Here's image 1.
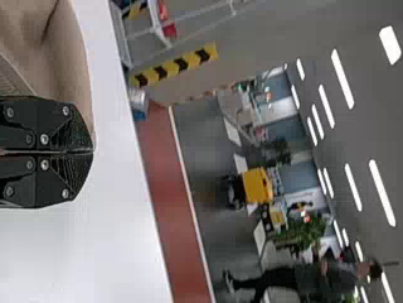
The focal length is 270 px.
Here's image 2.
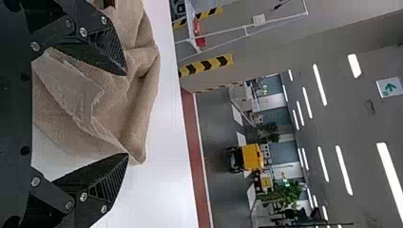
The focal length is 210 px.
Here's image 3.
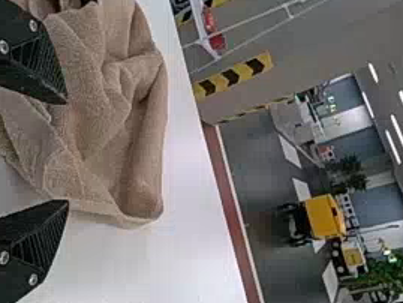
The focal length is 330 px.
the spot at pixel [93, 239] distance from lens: 0.30 m
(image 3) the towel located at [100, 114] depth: 0.26 m
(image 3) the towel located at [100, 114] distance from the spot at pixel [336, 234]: 4.71 m
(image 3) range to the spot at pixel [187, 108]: 0.59 m
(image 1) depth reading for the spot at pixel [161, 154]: 2.68 m
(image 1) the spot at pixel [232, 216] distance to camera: 4.82 m
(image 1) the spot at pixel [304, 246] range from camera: 7.99 m
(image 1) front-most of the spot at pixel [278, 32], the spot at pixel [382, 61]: the spot at pixel [278, 32]
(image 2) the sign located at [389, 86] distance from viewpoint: 2.50 m
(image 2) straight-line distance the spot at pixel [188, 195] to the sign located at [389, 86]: 3.09 m
